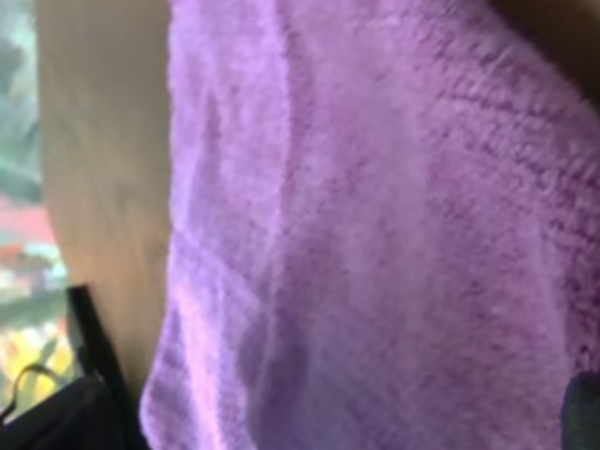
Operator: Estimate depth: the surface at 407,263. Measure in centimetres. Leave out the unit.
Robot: 16.5
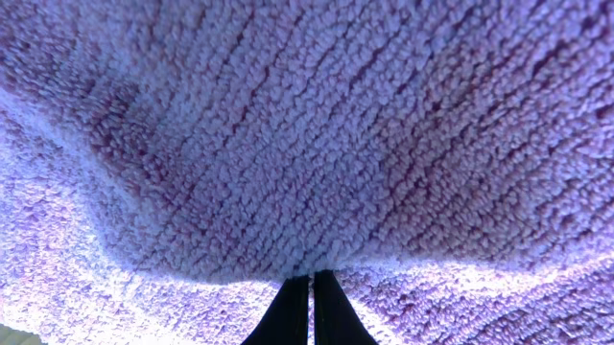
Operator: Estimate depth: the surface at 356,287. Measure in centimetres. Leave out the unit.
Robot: 8.5
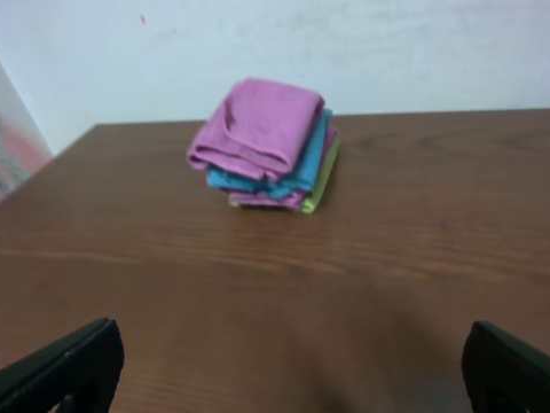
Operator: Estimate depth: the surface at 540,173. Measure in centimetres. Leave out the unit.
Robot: 43.2
